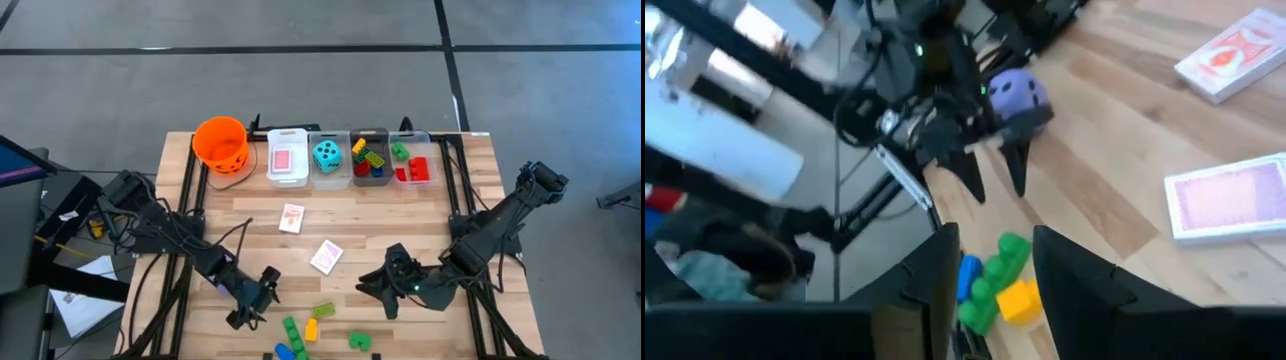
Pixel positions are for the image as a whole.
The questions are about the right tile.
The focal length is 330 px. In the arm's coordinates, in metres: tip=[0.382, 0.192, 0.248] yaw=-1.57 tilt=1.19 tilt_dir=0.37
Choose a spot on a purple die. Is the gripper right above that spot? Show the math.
Purple die: at (1017, 95)
Where the gripper would land: (1196, 356)
Offset right in the image ≈ -0.079 m
Offset up in the image ≈ 0.335 m
Image right, in the arm's axes = (cos(yaw), sin(yaw)) = (cos(-1.57), sin(-1.57)) = (0.001, -1.000)
Image up, in the arm's axes = (-sin(yaw), cos(yaw)) = (1.000, 0.001)
Move = offset right * image right + offset up * image up = -0.079 * (0.001, -1.000) + 0.335 * (1.000, 0.001) = (0.335, 0.079) m
Goal = tip + move = (0.382, 0.192) + (0.335, 0.079) = (0.717, 0.271) m
Distance to move = sqrt(0.335^2 + 0.079^2) = 0.344 m
Lined up (within 0.02 m)? 0.344 >= 0.02, so no
